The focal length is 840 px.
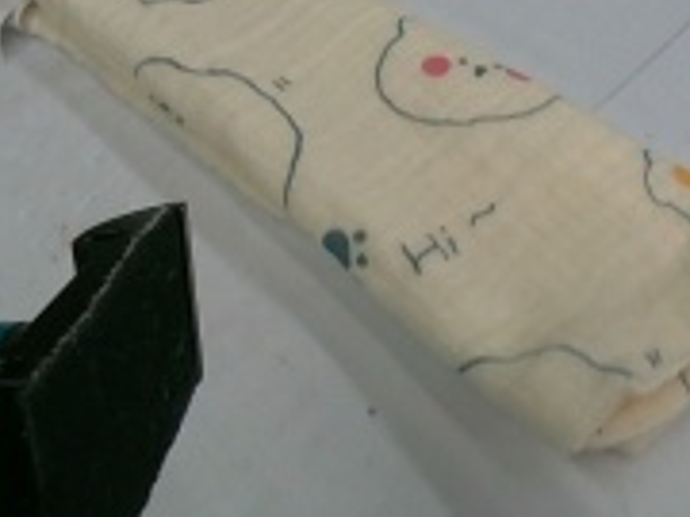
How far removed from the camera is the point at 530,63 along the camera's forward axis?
0.799ft

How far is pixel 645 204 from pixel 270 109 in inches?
3.86

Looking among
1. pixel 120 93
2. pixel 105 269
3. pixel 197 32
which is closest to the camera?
pixel 105 269

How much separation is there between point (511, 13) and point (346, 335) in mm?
120

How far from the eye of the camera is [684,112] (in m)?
0.222

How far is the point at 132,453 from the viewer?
8.6 cm

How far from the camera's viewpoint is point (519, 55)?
0.246 metres

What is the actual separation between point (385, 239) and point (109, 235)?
0.103 metres

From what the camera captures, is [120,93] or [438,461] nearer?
[438,461]

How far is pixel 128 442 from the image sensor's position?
0.086 m

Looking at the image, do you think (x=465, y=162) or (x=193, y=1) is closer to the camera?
(x=465, y=162)

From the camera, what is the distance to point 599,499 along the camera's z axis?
0.565 ft

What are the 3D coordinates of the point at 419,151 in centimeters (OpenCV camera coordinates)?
(1.9, -2.7, 20.5)

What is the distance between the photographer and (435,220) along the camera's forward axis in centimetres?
19.2

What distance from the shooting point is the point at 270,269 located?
222 millimetres

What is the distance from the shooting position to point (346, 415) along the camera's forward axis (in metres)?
0.195

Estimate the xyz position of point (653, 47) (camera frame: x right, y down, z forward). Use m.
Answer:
(0.091, -0.062, 0.237)

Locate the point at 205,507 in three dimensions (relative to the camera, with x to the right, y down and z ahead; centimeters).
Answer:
(-3.1, 5.5, 19.0)

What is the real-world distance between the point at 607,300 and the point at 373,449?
2.42 inches

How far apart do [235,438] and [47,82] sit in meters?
0.152

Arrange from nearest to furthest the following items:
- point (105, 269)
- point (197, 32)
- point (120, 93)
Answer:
point (105, 269), point (197, 32), point (120, 93)

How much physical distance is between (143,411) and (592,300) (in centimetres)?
11.1

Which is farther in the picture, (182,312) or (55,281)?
(55,281)
